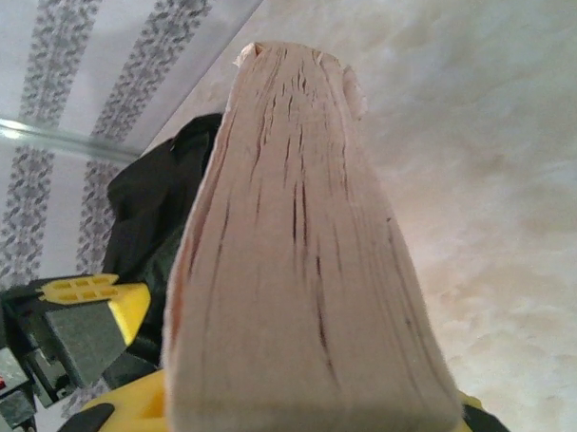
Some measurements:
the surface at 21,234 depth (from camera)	71.6 centimeters.
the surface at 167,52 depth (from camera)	62.0 centimeters.
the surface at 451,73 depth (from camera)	26.9 centimeters.
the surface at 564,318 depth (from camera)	19.5 centimeters.
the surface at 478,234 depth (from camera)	23.7 centimeters.
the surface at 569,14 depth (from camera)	21.5 centimeters.
